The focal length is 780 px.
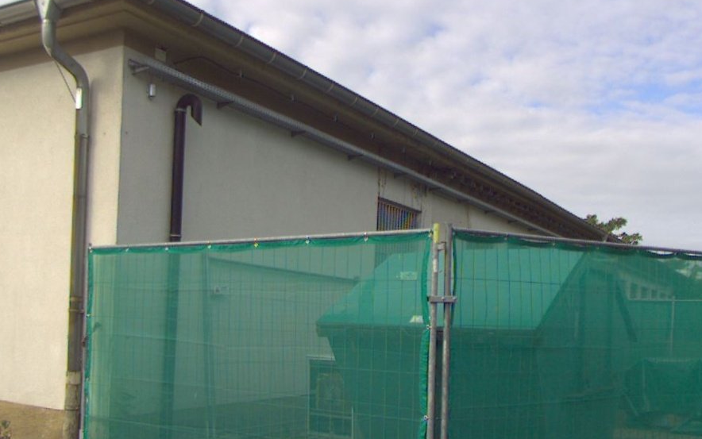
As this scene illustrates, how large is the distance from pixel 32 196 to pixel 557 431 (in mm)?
5247

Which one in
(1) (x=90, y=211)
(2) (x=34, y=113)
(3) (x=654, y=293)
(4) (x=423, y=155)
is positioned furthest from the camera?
(4) (x=423, y=155)

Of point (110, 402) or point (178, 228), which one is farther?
point (178, 228)

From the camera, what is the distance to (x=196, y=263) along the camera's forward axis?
26.5ft

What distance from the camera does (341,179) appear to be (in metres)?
10.9

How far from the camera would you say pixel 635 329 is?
20.6 ft

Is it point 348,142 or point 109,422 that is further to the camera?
point 348,142

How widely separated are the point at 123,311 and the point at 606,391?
13.4ft

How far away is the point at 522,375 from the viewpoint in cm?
565

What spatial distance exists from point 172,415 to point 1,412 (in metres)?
1.64

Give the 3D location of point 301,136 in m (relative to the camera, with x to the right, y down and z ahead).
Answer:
(-0.65, -0.99, 10.06)

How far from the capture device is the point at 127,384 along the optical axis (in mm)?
6717

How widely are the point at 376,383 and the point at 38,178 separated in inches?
166

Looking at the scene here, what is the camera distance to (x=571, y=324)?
232 inches

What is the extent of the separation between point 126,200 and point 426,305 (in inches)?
131

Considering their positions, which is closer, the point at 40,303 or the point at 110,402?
the point at 110,402

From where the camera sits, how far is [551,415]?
572 cm

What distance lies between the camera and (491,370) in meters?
5.52

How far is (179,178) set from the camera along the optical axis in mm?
7843

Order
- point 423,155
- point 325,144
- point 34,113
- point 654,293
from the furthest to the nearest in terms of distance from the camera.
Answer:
point 423,155
point 325,144
point 34,113
point 654,293

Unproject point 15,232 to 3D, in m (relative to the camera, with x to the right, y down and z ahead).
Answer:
(-3.38, 0.11, 7.58)

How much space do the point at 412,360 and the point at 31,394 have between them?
4.20 metres

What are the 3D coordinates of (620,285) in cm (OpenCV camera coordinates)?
(202, 50, 626)
